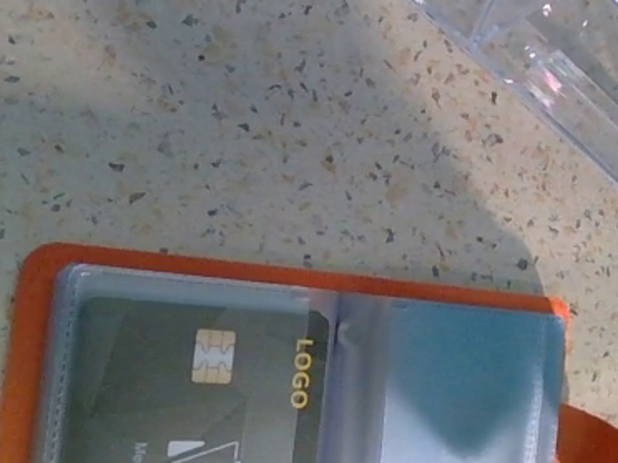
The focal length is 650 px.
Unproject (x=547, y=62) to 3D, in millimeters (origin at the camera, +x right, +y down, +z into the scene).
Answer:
(71, -50, 194)

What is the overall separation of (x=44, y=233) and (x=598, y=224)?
0.161 meters

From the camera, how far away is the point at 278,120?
15.5 centimetres

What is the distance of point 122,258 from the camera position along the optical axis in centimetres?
13.7

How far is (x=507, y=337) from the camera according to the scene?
0.561ft

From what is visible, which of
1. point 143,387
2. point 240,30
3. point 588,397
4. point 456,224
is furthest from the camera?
point 588,397

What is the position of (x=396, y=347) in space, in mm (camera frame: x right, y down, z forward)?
(21, 28, 156)

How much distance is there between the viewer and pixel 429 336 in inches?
6.29

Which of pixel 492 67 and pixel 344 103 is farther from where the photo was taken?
pixel 492 67

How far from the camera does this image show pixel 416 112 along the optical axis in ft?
0.568

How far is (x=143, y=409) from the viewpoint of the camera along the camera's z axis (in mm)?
128

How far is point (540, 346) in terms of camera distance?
6.95 inches

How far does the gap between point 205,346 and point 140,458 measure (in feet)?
0.084

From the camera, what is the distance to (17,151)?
0.130 meters

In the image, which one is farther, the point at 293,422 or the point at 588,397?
the point at 588,397

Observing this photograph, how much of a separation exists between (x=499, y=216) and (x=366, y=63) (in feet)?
0.190

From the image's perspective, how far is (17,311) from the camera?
5.04 inches

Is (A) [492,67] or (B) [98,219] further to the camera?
(A) [492,67]

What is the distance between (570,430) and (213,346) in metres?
0.118

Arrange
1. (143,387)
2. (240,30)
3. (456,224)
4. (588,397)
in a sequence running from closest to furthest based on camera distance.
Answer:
(143,387) < (240,30) < (456,224) < (588,397)

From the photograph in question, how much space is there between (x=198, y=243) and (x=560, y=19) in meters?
0.131

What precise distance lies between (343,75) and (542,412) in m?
0.104

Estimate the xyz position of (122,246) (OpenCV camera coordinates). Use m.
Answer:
(-0.040, 0.003, 0.138)
